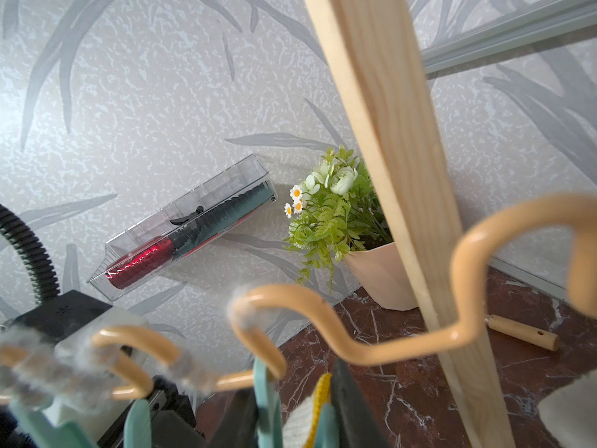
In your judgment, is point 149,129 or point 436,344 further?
point 149,129

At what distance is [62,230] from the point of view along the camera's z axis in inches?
19.22

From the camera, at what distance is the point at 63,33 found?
40.7 centimetres

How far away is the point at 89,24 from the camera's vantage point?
1.350 feet

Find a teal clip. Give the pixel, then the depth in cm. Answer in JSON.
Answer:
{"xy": [267, 403], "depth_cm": 7.3}

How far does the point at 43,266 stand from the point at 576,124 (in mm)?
516

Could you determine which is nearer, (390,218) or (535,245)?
(390,218)

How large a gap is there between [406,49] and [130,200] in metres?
0.569

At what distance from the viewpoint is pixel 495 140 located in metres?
0.402

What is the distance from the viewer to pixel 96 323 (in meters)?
0.115

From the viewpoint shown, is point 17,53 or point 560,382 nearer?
point 560,382

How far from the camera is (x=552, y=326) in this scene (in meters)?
0.386

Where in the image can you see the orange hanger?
(410, 341)

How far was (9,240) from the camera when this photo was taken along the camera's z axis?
0.127 meters

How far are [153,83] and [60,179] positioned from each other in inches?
9.52

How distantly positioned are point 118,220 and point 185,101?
0.864 ft

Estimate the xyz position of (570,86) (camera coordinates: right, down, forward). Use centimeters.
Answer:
(30.8, -14.5, 29.0)

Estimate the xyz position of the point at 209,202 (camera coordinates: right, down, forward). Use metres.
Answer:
(-0.190, -0.043, 0.538)

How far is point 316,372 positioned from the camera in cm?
51.6
